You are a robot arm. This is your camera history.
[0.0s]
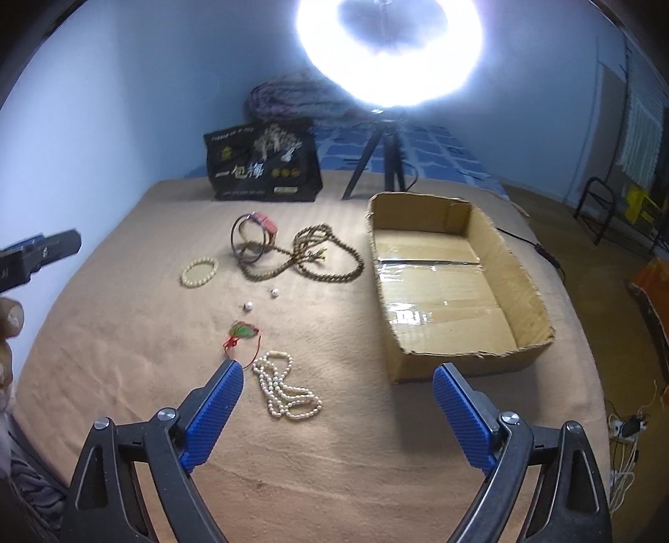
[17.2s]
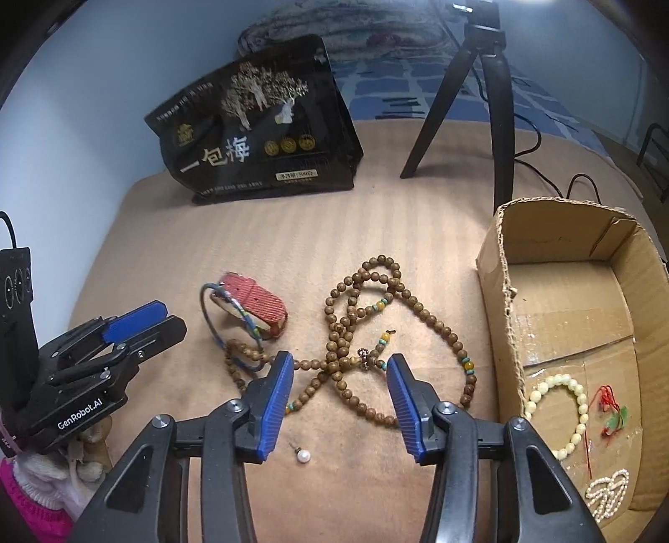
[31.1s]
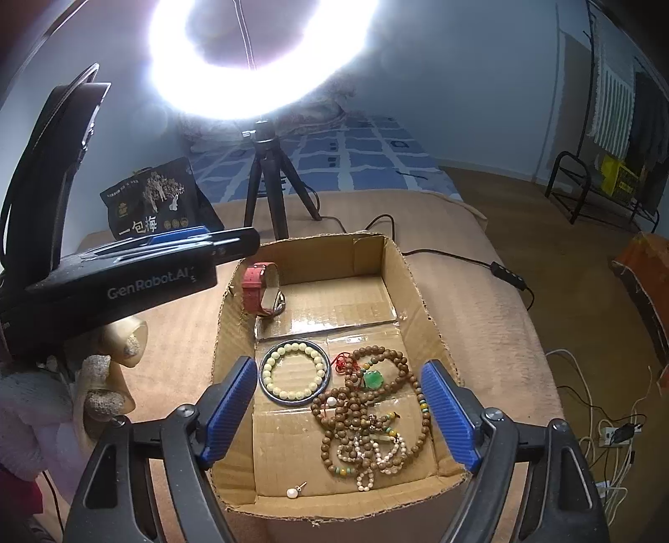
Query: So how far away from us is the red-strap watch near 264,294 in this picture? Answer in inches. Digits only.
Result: 9.8
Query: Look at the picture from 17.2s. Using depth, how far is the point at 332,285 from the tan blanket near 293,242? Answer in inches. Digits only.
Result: 2.5
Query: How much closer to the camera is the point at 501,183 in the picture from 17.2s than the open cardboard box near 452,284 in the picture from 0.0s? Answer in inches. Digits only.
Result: 5.9
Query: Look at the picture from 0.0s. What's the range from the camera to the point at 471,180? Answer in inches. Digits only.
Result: 24.0
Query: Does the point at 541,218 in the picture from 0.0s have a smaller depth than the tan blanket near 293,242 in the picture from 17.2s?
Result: nope
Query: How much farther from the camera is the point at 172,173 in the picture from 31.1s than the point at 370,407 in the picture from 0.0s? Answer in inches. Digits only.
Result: 3.7
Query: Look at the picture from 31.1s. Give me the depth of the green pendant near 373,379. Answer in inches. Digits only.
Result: 9.0
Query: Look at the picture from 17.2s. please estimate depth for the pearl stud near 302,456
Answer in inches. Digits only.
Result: 5.5
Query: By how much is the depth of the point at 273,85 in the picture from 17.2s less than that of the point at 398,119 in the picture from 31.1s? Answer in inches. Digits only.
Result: 43.7
